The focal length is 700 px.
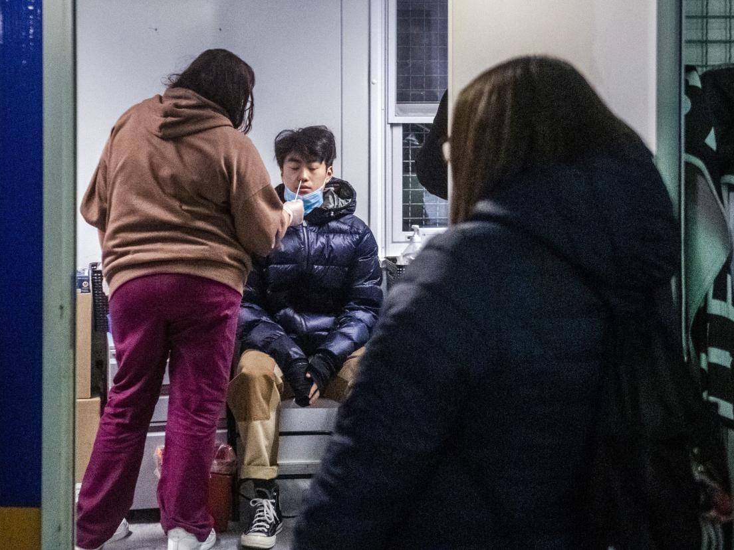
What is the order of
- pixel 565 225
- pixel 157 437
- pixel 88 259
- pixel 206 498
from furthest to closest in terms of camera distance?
pixel 88 259 > pixel 157 437 > pixel 206 498 > pixel 565 225

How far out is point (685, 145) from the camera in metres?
1.34

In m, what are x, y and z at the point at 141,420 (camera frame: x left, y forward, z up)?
(0.66, 2.06, -0.43)

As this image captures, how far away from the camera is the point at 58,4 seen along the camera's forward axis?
1.33 m

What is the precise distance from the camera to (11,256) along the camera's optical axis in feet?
4.33

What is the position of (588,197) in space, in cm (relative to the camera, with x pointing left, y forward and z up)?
(-23, 72, 8)

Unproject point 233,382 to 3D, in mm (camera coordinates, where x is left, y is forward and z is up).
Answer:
(481, 2539, -387)

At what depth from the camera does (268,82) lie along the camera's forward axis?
3616 mm

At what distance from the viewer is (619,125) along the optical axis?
78cm

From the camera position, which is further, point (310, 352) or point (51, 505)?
point (310, 352)

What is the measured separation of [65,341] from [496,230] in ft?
3.08

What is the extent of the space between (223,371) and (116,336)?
32cm

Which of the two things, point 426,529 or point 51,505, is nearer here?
point 426,529

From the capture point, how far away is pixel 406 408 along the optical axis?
2.38 ft

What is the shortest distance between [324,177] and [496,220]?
7.41ft

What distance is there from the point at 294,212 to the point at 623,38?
1382mm

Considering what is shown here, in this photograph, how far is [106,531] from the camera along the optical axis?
6.69 ft

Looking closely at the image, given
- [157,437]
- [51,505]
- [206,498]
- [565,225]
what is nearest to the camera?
[565,225]

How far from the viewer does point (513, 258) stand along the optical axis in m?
0.74

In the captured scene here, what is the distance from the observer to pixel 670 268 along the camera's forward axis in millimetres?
728

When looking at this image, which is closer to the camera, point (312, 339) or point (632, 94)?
point (632, 94)

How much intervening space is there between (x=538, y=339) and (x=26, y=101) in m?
1.08

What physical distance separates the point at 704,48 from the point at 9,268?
1.41 m
